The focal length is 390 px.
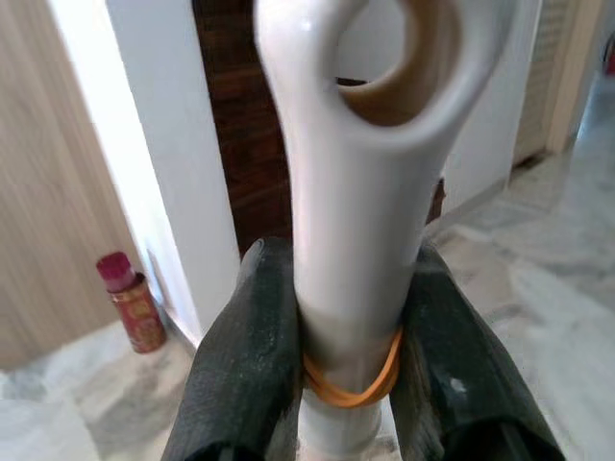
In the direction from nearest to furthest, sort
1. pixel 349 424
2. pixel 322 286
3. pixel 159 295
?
pixel 322 286 → pixel 349 424 → pixel 159 295

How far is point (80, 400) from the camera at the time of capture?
1006 millimetres

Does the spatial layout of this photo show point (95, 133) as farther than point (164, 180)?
Yes

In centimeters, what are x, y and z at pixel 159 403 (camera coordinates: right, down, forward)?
(-37.9, 43.7, 97.7)

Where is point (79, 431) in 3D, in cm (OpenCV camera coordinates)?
(-55.2, 48.1, 92.7)

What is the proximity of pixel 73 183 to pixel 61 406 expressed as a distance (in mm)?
575

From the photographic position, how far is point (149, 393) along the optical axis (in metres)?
1.01

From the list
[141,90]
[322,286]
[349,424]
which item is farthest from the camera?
[141,90]

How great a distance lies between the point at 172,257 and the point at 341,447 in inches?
34.12

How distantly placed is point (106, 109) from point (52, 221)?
0.39 meters

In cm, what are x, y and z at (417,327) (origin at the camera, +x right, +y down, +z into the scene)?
(1.6, 1.5, 6.0)

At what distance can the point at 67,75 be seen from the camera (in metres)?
0.95

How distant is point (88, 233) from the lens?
3.644 feet

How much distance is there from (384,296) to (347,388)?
0.80 inches

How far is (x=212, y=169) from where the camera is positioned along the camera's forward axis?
83.8cm

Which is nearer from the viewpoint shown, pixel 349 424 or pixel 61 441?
pixel 349 424

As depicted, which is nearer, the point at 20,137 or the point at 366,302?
the point at 366,302

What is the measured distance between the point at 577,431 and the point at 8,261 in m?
1.40

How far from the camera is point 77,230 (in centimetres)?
108.9

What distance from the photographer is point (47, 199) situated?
3.328 feet

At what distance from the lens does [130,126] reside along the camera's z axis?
770 mm

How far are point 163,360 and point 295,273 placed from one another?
1170mm

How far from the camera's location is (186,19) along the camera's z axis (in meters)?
0.70
